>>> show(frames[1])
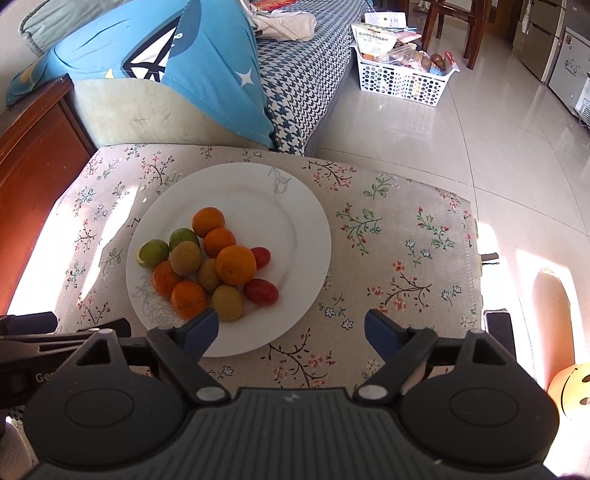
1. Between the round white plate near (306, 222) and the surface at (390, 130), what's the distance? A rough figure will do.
809 mm.
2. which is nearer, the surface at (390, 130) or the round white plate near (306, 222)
The round white plate near (306, 222).
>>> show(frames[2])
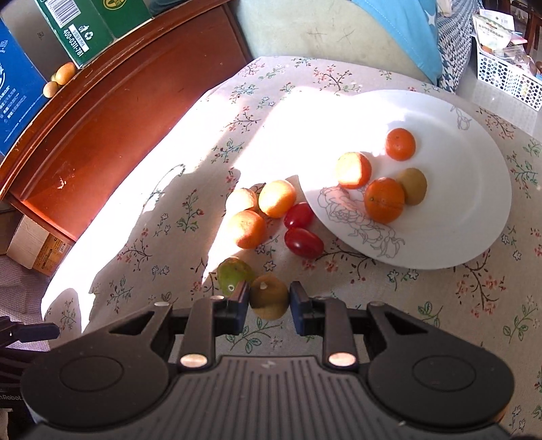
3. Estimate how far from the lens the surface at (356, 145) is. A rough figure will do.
223 mm.
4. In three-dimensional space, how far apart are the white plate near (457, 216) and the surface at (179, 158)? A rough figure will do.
318 mm.
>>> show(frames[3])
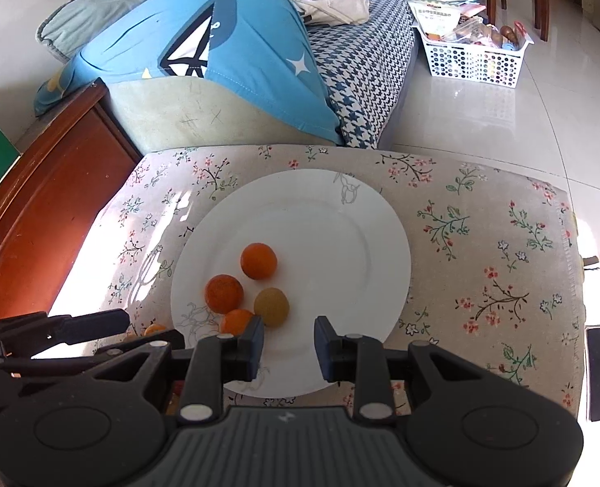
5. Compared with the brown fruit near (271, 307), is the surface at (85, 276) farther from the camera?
Yes.
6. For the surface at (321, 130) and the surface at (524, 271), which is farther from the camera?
The surface at (321, 130).
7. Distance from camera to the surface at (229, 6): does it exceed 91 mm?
Yes.
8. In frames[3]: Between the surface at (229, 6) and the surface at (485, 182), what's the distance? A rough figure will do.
283 mm.
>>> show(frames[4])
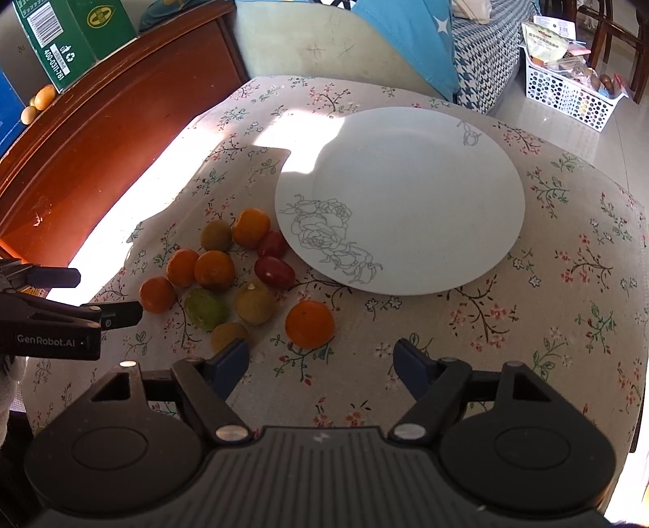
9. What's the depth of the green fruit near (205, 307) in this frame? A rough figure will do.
198 mm.
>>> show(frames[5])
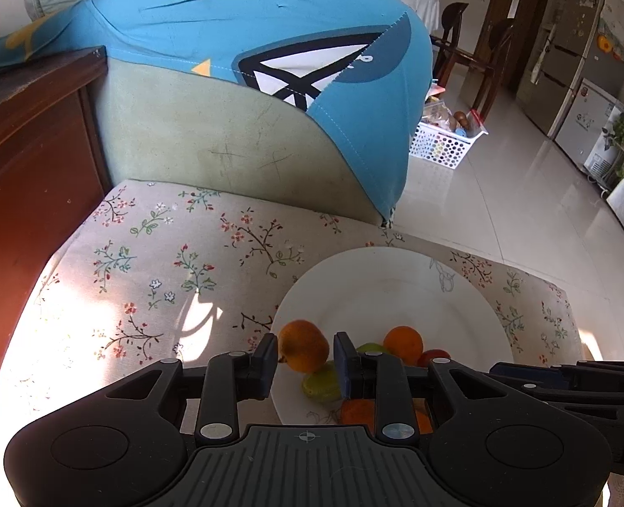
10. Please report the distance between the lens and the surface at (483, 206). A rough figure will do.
1008 mm.
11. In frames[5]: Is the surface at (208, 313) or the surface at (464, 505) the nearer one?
The surface at (464, 505).
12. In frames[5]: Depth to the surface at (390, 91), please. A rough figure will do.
212 mm.
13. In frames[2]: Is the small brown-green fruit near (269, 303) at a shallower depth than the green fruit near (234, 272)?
Yes.
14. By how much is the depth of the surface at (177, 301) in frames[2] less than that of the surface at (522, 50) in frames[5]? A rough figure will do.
2508 mm.
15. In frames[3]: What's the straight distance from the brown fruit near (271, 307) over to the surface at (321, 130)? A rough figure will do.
213 mm.
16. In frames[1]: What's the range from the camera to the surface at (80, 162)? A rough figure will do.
353 mm.
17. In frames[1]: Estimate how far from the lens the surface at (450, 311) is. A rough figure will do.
217 mm.
